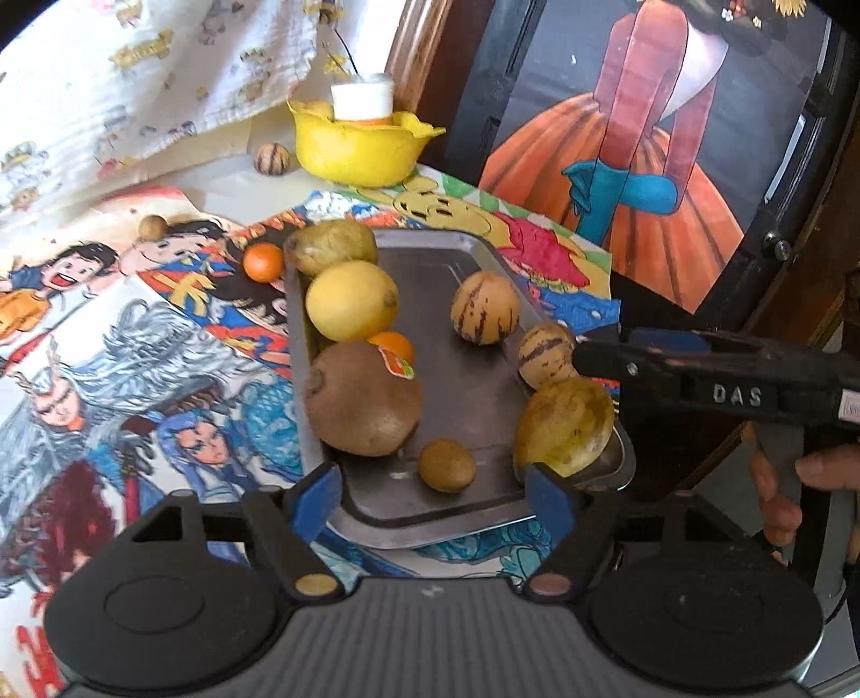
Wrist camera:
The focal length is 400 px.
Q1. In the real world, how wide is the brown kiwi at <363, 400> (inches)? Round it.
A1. about 2 in

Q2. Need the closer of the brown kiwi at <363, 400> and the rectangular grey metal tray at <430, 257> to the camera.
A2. the brown kiwi

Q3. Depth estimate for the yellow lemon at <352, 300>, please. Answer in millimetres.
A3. about 230 mm

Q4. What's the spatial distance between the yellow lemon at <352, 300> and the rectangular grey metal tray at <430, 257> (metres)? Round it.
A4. about 0.17 m

